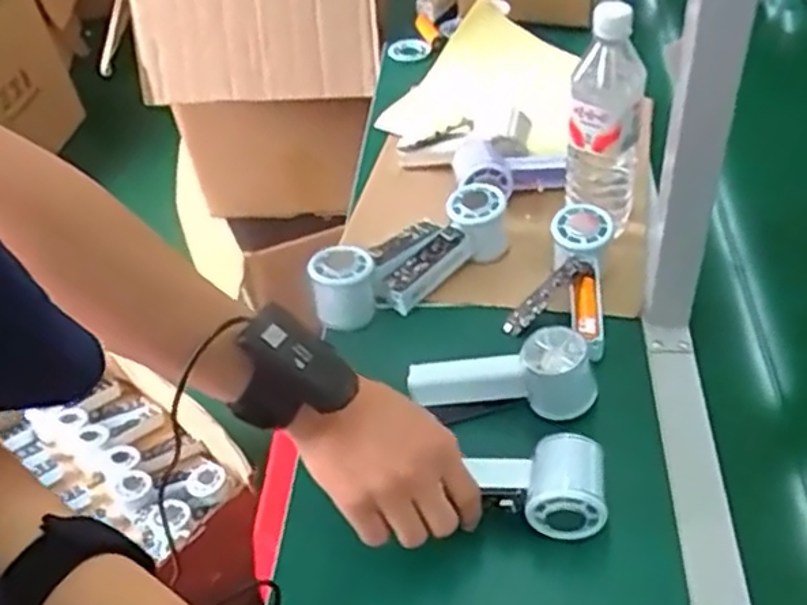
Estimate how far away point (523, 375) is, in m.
0.641
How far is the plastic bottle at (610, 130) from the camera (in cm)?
74.9
